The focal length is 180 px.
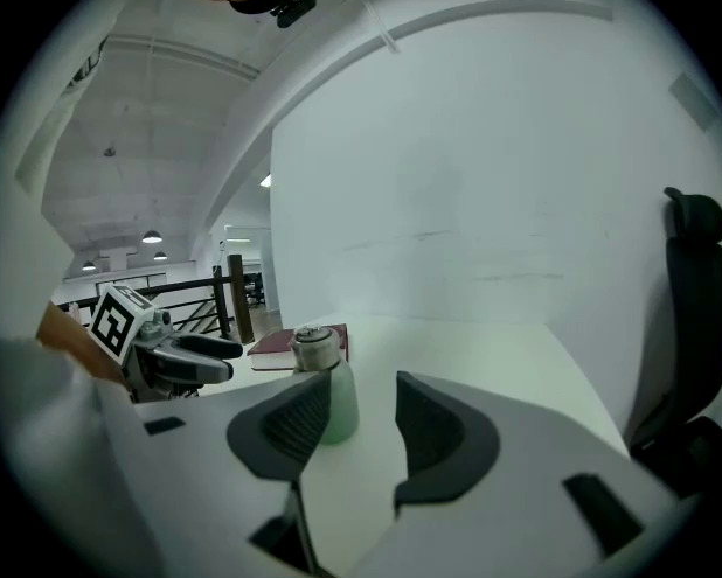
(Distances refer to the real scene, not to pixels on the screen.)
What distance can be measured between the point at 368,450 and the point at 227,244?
17.228 feet

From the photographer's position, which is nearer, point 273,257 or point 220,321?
point 273,257

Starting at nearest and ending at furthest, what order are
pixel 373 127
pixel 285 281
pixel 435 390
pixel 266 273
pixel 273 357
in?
pixel 435 390 < pixel 273 357 < pixel 373 127 < pixel 285 281 < pixel 266 273

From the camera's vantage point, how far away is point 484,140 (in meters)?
0.374

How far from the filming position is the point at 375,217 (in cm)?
64.1

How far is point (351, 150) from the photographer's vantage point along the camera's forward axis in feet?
2.153

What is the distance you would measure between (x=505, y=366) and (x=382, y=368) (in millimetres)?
242

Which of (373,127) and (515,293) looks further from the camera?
(373,127)

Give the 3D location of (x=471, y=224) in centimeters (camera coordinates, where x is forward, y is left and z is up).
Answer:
(45.5, -32.7, 19.1)

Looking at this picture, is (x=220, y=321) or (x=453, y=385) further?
(x=220, y=321)

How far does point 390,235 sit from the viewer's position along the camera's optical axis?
0.615m

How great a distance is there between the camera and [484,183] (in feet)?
1.342

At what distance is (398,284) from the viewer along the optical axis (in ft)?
2.049

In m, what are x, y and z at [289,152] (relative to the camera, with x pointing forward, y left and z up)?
(0.921, 0.464, 0.876)

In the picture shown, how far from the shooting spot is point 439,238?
0.517 meters

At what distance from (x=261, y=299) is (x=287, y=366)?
516.5 centimetres

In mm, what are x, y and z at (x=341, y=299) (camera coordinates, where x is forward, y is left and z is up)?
(801, 88, -48)

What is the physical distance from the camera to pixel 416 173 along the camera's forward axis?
20.54 inches

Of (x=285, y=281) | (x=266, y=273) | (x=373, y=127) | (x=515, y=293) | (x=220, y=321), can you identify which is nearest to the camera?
(x=515, y=293)

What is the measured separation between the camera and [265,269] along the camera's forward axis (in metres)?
4.533

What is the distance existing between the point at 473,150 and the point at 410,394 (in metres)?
0.660

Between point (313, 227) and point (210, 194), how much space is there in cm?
282.9

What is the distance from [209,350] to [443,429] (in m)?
0.313
